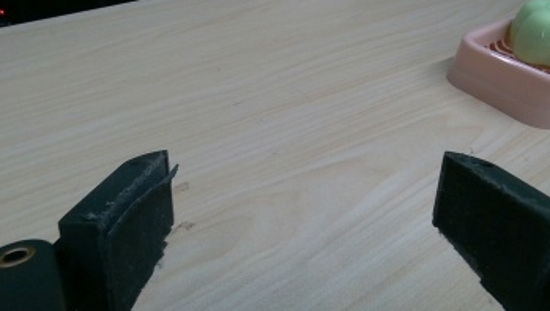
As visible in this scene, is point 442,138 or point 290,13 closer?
point 442,138

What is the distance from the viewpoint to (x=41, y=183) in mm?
196

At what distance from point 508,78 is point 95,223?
25.6 cm

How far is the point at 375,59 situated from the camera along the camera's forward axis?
28.9 centimetres

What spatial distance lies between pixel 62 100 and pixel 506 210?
282 mm

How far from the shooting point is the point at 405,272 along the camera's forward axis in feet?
0.505

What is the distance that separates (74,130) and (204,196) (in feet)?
0.369

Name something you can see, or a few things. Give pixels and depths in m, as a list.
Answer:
- dish (522, 93): 0.221 m

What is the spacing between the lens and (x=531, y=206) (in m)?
0.067

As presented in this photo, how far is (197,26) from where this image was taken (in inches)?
13.46

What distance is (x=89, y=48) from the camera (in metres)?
0.313

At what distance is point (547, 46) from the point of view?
228 millimetres

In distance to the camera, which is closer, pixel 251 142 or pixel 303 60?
pixel 251 142

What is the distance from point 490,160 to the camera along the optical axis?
20.1cm

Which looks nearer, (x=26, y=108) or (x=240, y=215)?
(x=240, y=215)

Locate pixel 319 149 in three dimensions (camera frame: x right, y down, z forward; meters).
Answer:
(0.027, -0.004, 0.212)

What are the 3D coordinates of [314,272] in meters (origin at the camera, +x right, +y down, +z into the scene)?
(0.018, 0.052, 0.155)

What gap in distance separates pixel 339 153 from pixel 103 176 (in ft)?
0.462
